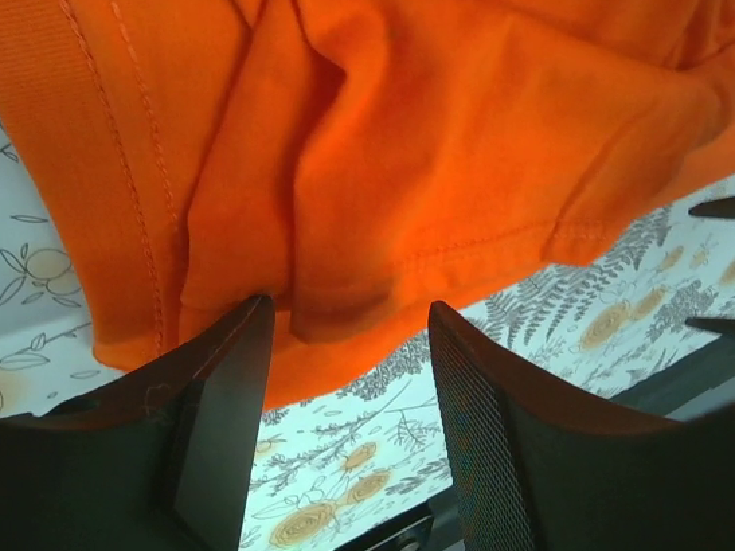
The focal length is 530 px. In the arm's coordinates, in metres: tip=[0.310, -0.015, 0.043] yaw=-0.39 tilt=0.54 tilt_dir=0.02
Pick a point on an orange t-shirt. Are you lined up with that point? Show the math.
Orange t-shirt: pixel (356, 120)
Where the gripper would land: (343, 305)
Error right in the image ≈ 0.011 m
Error up in the image ≈ 0.049 m
Image right, in the arm's axes = (cos(yaw), sin(yaw)) = (cos(-0.39), sin(-0.39)) = (0.925, -0.380)
Image up, in the arm's axes = (-sin(yaw), cos(yaw)) = (0.380, 0.925)
Move = error right × image right + error up × image up = 0.011 × (0.925, -0.380) + 0.049 × (0.380, 0.925) = (0.029, 0.041) m
New position = tip + move = (0.310, -0.015) + (0.029, 0.041) = (0.339, 0.026) m
Distance to move = √(0.029² + 0.041²) = 0.050 m
Lined up (within 0.02 m)? 0.050 ≥ 0.02, so no
